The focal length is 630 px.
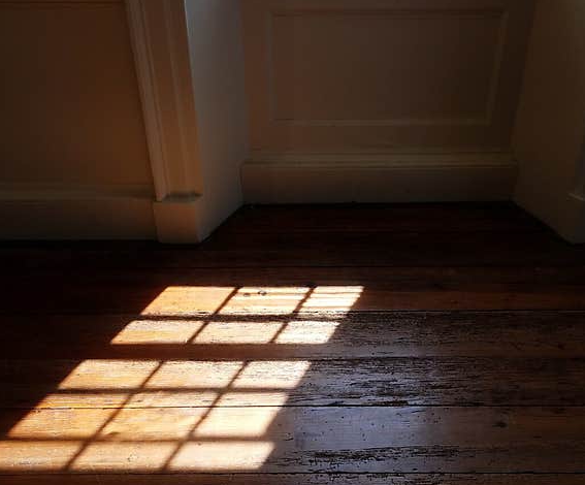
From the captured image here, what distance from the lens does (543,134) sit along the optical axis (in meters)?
2.27

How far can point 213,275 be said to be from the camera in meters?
2.15

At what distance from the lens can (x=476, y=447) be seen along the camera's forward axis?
151 centimetres

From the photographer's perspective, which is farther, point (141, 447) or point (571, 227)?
point (571, 227)

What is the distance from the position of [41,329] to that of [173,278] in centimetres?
44

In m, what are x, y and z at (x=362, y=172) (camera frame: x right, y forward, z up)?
(0.28, 2.47, 0.28)

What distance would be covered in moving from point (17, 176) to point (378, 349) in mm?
1410

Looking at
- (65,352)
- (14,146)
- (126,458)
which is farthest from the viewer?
(14,146)

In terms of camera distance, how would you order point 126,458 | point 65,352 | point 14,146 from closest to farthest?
point 126,458
point 65,352
point 14,146

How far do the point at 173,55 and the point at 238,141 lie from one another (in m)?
0.51

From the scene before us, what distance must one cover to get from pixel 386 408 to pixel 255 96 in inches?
50.4

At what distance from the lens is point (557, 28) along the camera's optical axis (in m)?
2.10

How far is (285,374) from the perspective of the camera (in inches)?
68.1

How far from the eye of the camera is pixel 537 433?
1540 millimetres

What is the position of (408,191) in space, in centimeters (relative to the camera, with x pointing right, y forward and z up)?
(47, 251, 21)

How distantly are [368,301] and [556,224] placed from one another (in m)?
0.84

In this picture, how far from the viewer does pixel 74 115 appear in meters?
2.13

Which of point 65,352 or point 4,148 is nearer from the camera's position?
point 65,352

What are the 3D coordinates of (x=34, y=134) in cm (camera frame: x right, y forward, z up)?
(-88, 217, 37)

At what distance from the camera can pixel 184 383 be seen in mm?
1721

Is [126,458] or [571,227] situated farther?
[571,227]

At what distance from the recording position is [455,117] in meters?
2.40

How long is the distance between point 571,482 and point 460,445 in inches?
10.2
